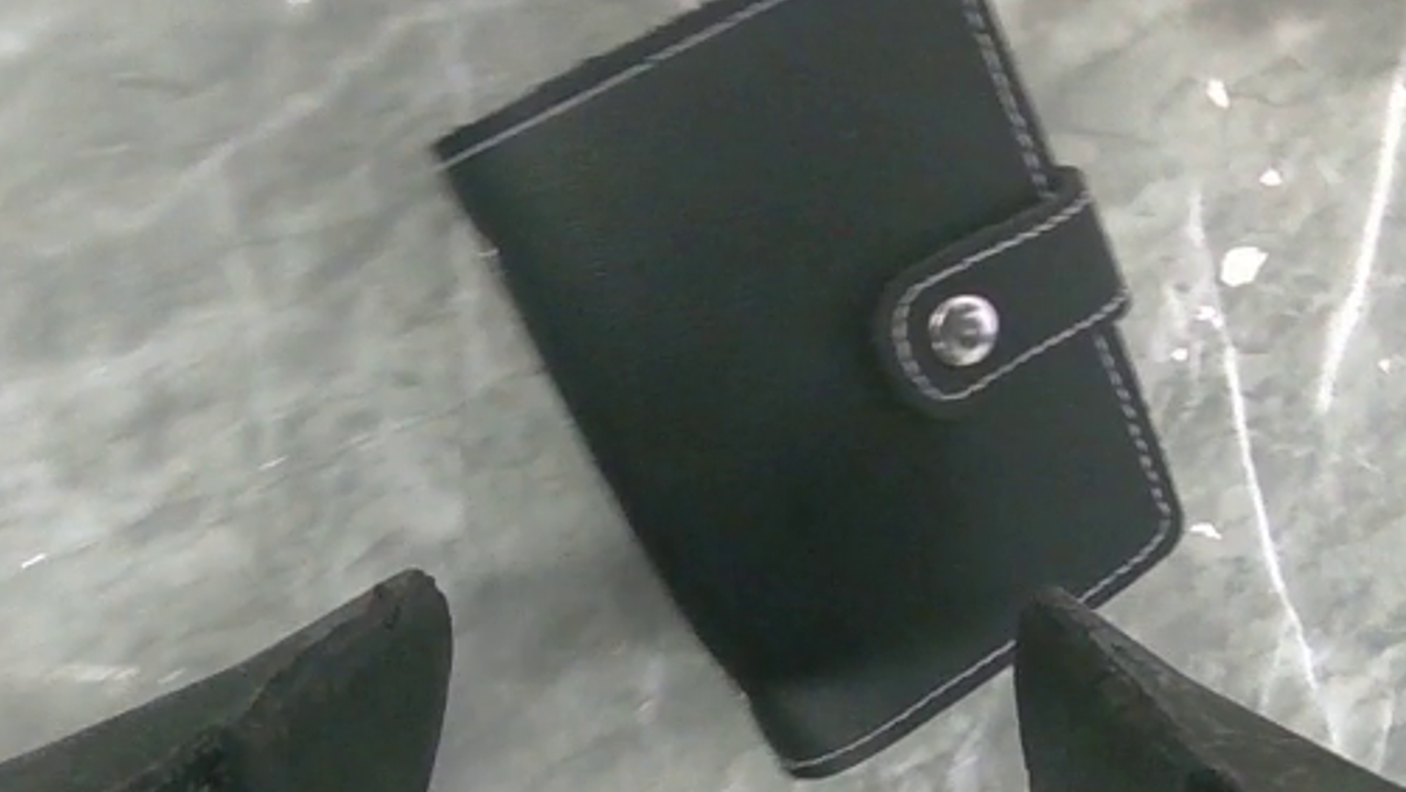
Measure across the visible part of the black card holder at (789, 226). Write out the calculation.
True size ≈ 7.8 cm
Edges: (604, 473), (1095, 220)
Size in pixels = √((1095 − 604)² + (473 − 220)²) = 552 px
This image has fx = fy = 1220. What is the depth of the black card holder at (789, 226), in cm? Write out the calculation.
Depth = focal length × true size / size in pixels = 1220 × 7.8 / 552 = 17.2 cm
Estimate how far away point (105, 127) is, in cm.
15.0
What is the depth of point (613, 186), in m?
0.15
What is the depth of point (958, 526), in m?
0.18
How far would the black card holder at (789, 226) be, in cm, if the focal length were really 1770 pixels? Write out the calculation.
Depth = focal length × true size / size in pixels = 1770 × 7.8 / 552 = 25.0 cm
